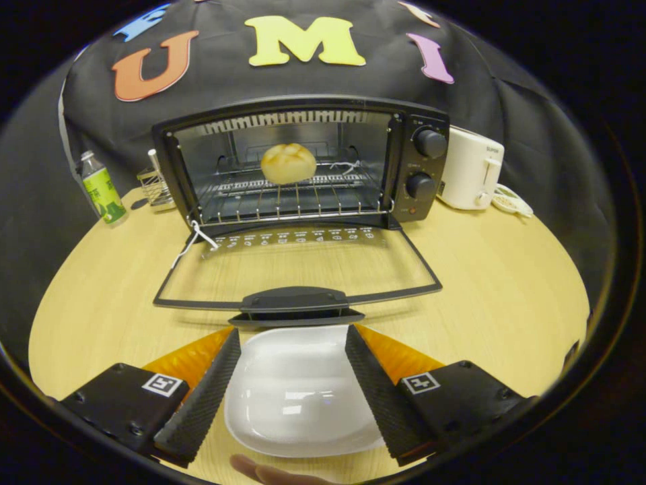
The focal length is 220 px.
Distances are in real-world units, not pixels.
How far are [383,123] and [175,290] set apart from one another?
12.56 inches

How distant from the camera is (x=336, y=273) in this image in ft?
0.776

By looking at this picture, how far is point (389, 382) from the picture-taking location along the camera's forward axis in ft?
0.245

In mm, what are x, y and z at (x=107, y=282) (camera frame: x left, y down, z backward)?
(312, 65, -200)

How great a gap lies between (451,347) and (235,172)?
414 mm

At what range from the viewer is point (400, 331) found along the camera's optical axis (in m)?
0.174

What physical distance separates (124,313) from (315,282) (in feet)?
0.763

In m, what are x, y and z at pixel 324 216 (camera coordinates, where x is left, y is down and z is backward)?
(-0.003, -0.036, -0.269)

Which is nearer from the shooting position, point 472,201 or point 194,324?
point 194,324

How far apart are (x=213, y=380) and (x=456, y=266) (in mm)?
283

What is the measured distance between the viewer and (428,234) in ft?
0.984

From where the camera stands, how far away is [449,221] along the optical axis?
0.328 m

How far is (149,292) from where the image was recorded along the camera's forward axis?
0.653 ft

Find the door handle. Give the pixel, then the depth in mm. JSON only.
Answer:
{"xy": [297, 301], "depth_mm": 155}

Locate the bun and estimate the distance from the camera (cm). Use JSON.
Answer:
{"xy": [288, 163], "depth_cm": 23.9}

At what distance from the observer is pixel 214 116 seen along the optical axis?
159mm

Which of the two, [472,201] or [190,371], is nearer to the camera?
[190,371]

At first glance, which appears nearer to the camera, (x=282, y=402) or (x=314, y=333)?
(x=282, y=402)

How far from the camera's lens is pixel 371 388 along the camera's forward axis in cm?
8.4
